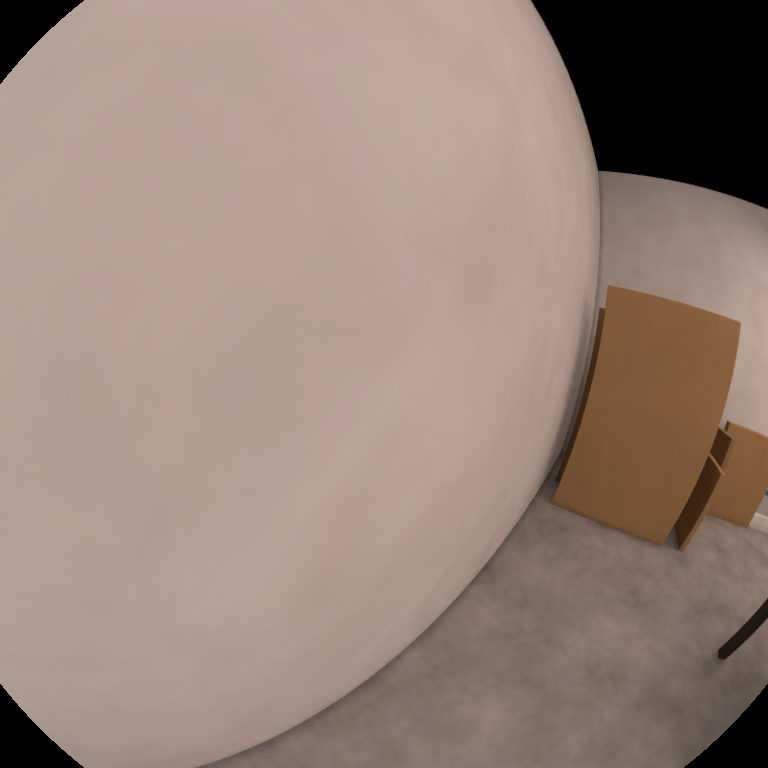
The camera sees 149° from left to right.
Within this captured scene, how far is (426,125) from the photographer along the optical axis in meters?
0.21

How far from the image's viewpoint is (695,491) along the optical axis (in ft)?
3.35

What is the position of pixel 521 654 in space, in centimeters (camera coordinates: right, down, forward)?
(48.5, 95.4, 63.7)

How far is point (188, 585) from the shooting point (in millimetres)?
161

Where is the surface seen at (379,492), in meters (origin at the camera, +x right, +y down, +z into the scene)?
(-0.005, 0.121, 0.313)

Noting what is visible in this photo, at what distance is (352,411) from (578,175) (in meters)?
1.38

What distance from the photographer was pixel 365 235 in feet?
0.68

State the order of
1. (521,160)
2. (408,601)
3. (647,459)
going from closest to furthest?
(521,160) → (408,601) → (647,459)

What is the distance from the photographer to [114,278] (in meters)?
0.10

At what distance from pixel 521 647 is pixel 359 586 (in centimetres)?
90.4

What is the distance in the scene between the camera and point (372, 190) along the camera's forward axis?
199mm

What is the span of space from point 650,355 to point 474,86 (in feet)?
5.04

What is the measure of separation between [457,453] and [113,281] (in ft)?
1.49

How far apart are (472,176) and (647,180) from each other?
275.7cm

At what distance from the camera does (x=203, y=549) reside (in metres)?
0.17

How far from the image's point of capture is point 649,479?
3.616 ft

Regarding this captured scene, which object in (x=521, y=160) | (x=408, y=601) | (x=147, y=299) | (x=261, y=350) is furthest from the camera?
(x=408, y=601)

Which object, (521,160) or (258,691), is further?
(521,160)

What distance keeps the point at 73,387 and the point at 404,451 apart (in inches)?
12.15

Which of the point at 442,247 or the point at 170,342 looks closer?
the point at 170,342

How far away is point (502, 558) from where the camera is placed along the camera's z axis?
1.14m

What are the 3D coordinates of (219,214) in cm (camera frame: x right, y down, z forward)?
(-9.3, -9.6, 12.9)
